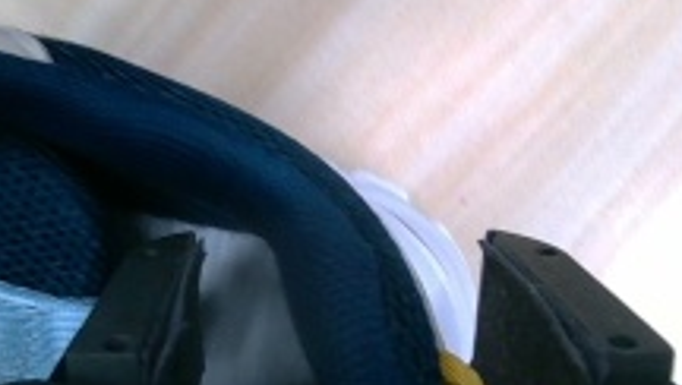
Q: Tell me which of the spot at pixel (592, 7) and the spot at pixel (222, 339) is more distant from the lens.
A: the spot at pixel (592, 7)
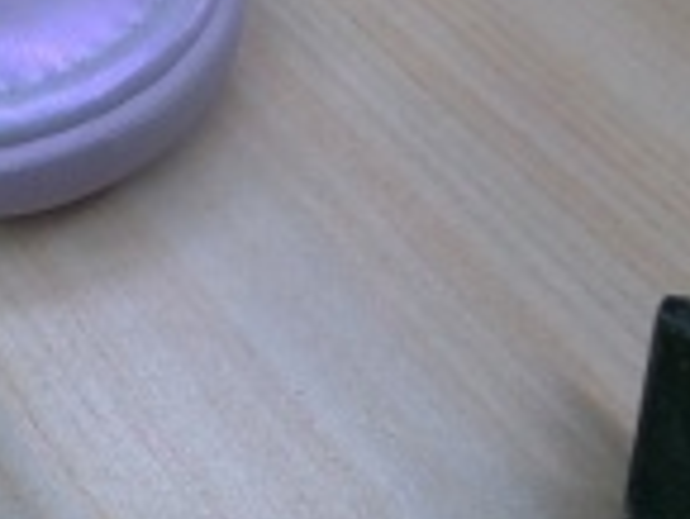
Q: Tell me which of the spot at pixel (454, 340) and the spot at pixel (544, 26) is more distant from the lens.
A: the spot at pixel (544, 26)
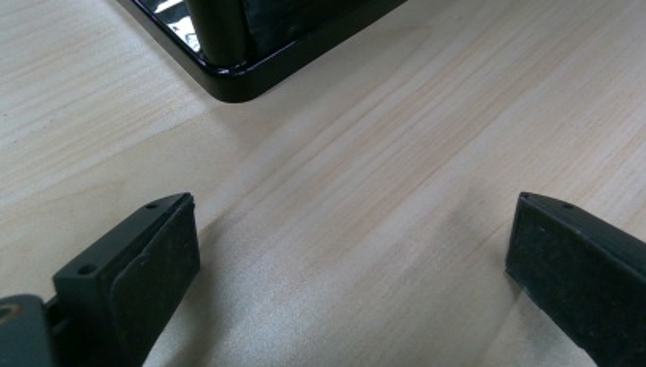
Q: Tell me which of the spot at pixel (234, 329) and the spot at pixel (207, 99) is more distant from the lens.
A: the spot at pixel (207, 99)
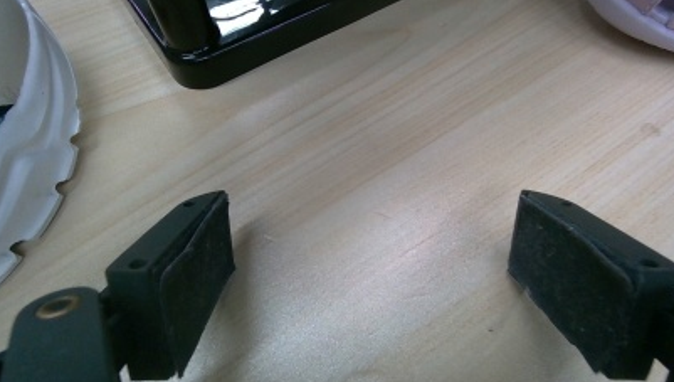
Q: Tell me which of the spot at pixel (363, 290) and the spot at pixel (437, 78) is more distant from the lens.
A: the spot at pixel (437, 78)
